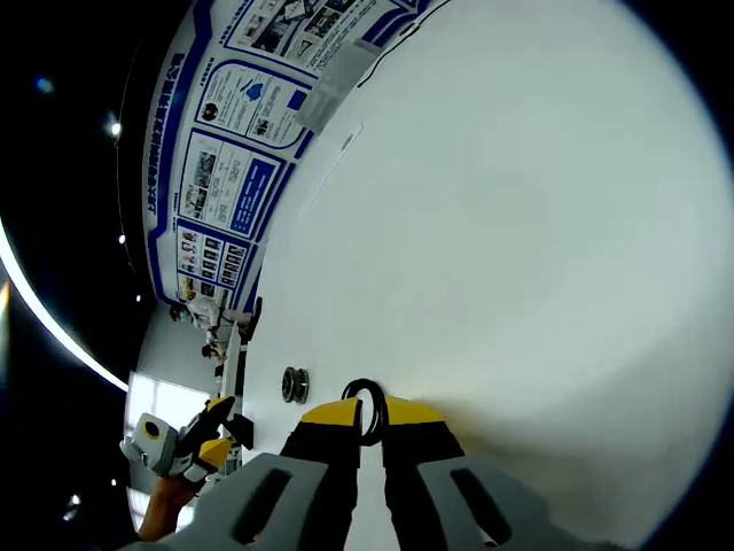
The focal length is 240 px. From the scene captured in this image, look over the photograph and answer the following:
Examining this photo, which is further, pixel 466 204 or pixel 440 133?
pixel 440 133

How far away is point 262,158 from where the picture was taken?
1.918 metres

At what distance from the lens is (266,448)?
31.7cm

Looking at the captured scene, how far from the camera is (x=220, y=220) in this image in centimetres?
235.5

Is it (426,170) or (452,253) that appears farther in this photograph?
(426,170)

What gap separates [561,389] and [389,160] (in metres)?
0.245

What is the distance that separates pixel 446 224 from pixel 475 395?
9.7cm

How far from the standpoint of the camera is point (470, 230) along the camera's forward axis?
0.121 meters

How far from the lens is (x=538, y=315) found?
79mm

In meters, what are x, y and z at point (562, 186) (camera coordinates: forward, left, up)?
(0.077, -0.086, 0.044)

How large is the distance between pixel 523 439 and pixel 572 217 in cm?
9.1

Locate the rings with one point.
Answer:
[365,405]

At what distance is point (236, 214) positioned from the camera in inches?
92.22

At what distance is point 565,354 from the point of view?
0.211 ft

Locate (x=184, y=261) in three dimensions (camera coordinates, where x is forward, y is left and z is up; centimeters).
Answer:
(267.5, 265.3, 32.0)

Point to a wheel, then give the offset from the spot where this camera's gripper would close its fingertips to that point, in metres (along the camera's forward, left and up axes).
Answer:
(296, 385), offset (0.104, 0.082, -0.044)

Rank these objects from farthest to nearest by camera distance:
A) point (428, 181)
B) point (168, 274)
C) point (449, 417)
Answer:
point (168, 274) > point (428, 181) > point (449, 417)

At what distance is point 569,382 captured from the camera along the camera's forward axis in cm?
5.9

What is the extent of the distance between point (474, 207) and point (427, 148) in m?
0.091
